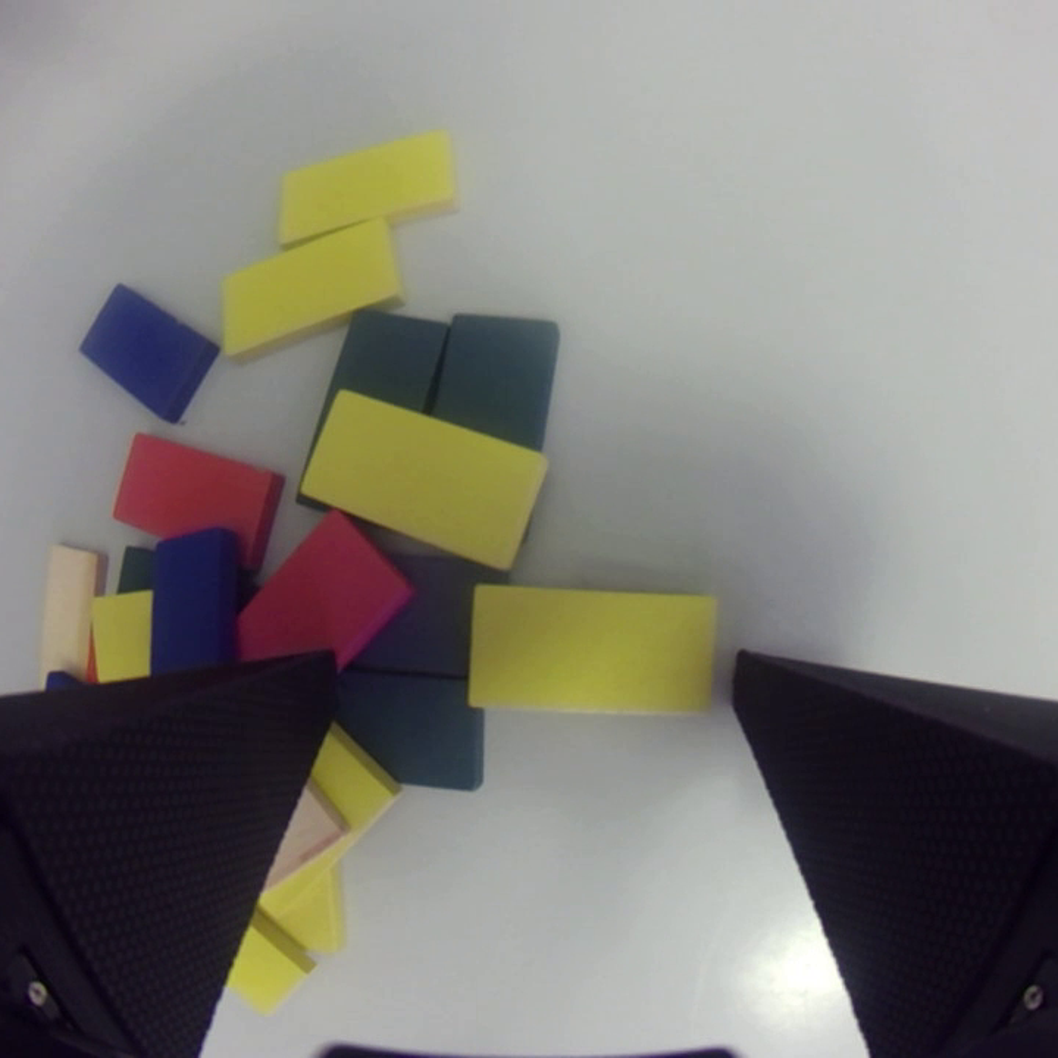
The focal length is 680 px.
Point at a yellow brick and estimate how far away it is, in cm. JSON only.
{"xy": [592, 648], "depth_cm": 11.2}
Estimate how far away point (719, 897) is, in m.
0.109
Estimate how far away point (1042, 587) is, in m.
0.108
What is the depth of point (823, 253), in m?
0.124
